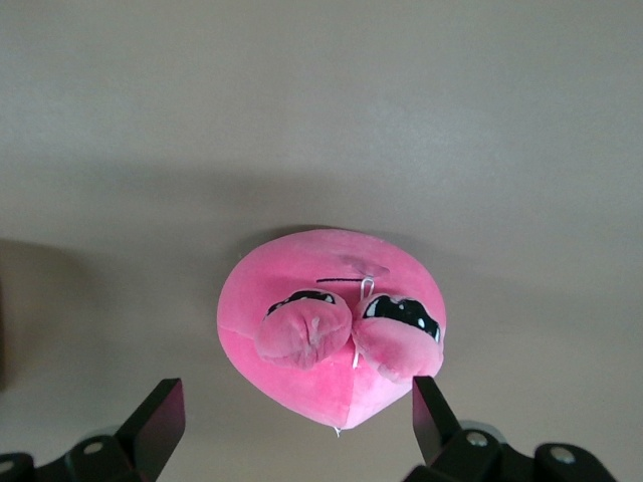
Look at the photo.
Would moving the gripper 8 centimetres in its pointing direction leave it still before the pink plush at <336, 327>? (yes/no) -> No
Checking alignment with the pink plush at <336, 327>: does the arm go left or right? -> With the gripper as reference, the pink plush at <336, 327> sits to the right.
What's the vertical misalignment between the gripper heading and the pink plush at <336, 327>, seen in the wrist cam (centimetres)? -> In the wrist camera image, the vertical offset of the pink plush at <336, 327> from the gripper's pointing line is 1.0 centimetres up.
